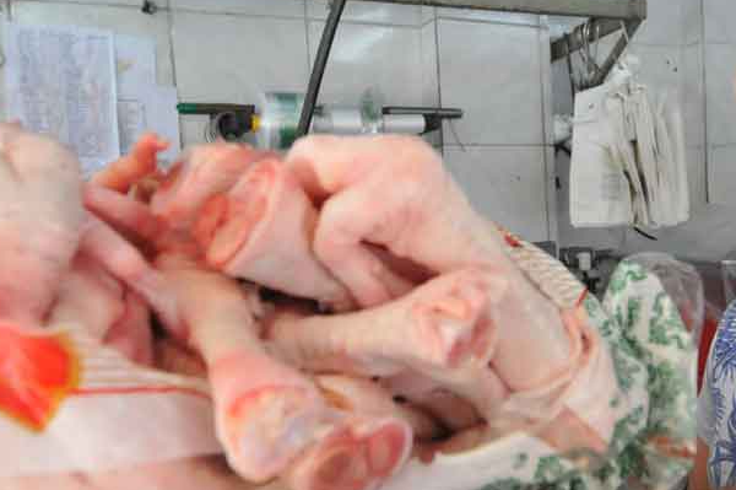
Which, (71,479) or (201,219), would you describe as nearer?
(71,479)

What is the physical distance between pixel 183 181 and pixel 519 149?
178 cm

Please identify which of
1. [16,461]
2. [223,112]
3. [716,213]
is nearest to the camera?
[16,461]

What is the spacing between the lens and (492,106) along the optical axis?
6.77 ft

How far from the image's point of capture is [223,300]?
373 millimetres

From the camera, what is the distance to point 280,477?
352 mm

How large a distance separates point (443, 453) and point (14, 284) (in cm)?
22

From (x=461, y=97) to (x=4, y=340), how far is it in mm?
1836

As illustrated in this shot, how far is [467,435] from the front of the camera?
0.40 metres

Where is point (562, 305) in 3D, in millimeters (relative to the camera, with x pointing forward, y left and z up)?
(419, -118, -36)

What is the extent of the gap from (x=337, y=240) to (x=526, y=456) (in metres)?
0.15

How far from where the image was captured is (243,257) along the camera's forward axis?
37 cm

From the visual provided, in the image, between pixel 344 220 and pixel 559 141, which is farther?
pixel 559 141

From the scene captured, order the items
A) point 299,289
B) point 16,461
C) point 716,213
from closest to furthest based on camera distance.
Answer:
point 16,461
point 299,289
point 716,213

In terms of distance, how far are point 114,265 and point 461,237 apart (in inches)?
6.7

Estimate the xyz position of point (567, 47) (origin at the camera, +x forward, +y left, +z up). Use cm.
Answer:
(199, -56, 55)

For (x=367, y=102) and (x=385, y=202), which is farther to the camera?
(x=367, y=102)

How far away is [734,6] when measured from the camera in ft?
7.78

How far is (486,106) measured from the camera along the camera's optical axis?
206 cm

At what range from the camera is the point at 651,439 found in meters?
0.46

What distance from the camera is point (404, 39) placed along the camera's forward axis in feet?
6.73

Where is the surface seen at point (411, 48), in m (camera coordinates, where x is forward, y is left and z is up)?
(2.06, -0.13, 0.55)

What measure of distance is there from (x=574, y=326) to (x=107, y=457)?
0.81ft
